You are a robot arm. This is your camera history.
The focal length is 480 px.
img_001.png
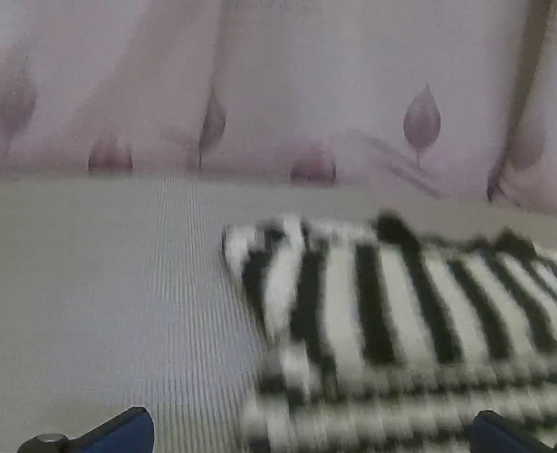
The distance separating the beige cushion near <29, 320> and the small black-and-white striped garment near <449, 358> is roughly 28 centimetres.
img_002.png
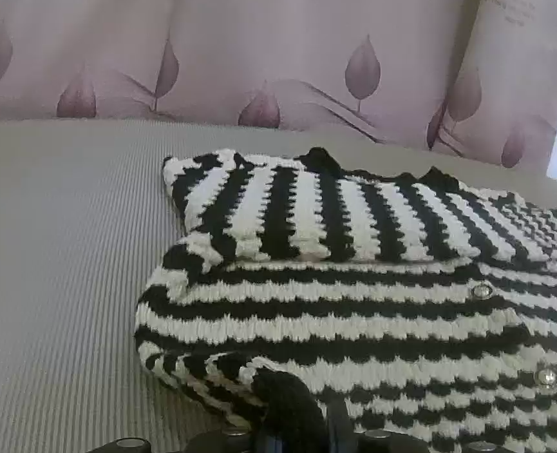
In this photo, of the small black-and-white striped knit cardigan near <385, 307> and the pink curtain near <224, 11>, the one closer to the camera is the small black-and-white striped knit cardigan.
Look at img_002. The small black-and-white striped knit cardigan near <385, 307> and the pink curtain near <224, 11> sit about 46 centimetres from each other.
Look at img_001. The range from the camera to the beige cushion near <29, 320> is 29 centimetres.
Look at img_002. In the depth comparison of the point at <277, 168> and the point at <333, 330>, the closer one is the point at <333, 330>.
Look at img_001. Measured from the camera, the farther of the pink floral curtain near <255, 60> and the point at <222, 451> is the pink floral curtain near <255, 60>.
